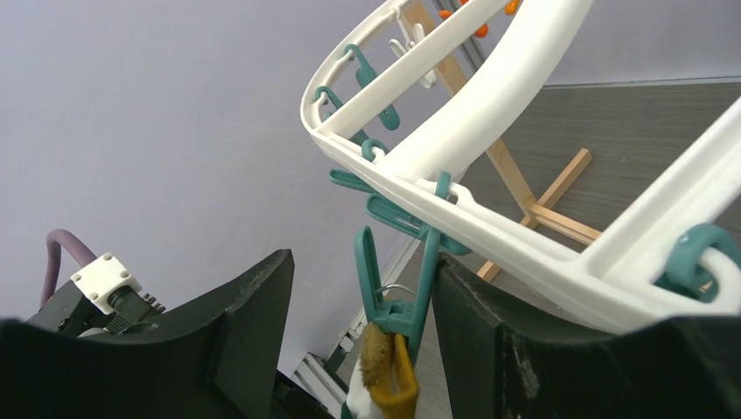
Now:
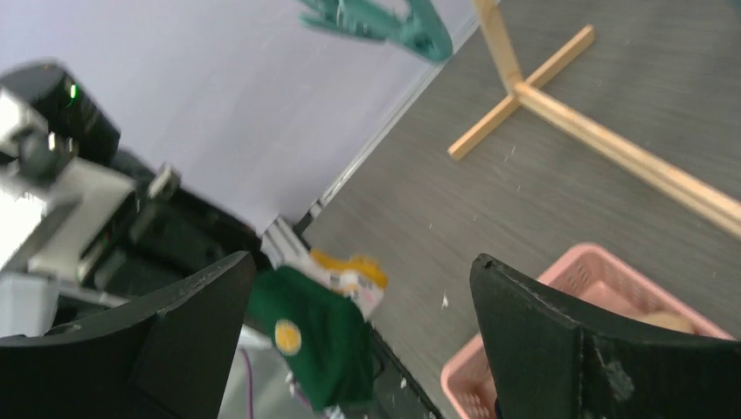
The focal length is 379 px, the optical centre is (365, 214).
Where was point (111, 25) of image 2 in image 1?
[154, 197]
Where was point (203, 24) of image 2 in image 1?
[235, 184]
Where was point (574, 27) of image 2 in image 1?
[572, 150]
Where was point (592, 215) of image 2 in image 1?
hidden
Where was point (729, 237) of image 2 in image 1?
out of view
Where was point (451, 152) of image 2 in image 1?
[480, 275]
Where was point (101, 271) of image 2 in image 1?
moved
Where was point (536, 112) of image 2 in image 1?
[555, 229]
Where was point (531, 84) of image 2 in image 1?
[544, 204]
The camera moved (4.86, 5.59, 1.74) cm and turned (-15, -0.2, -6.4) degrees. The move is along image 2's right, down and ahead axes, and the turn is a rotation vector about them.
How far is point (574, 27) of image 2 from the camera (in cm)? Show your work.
In image 1: (572, 150)
Lens distortion: small
Corrected for the turn = (572, 150) rotated by (15, 0.2, 6.4) degrees = (601, 67)
Disparity in y = 67 - 27 = 40 px
Pixels from centre = 67 - 214 = -147 px
Depth = (focal length * move down - pixels from centre * move ahead) / disparity = (379 * 5.59 - (-147) * 1.74) / 40 = (2118.61 - (-255.78)) / 40 = 2374.39 / 40 = 59.4 cm
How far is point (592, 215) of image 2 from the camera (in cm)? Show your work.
In image 1: hidden, so can't triangulate
Depth by eye: about 45.6 cm
